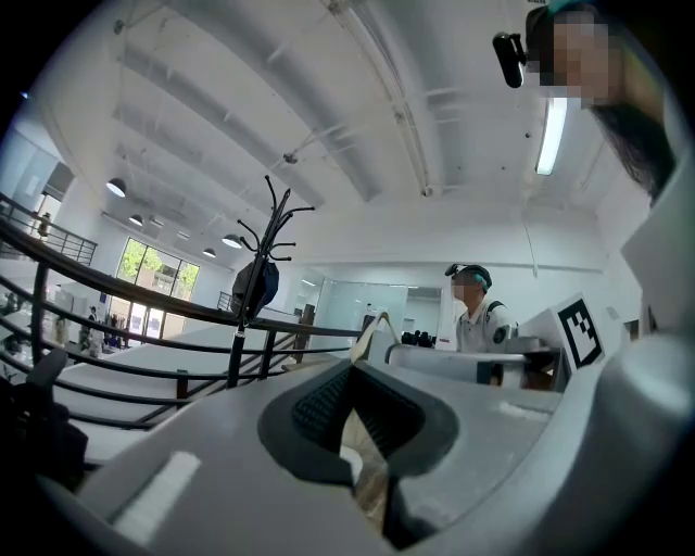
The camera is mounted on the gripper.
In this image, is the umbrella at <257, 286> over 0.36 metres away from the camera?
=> Yes
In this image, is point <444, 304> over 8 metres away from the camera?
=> No
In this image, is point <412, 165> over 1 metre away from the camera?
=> Yes
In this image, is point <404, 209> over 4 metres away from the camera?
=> No
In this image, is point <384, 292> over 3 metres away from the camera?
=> Yes
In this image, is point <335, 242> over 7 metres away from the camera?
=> No
